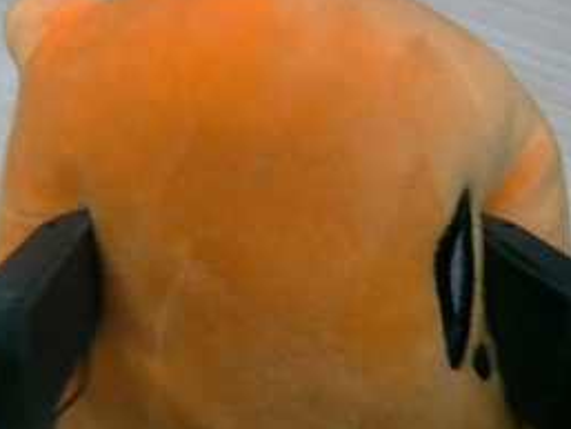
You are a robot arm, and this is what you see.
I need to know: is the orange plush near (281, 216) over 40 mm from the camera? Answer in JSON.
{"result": true}
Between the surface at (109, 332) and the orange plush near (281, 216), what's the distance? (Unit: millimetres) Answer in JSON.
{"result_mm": 38}
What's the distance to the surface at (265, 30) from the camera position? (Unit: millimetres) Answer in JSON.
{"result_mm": 88}
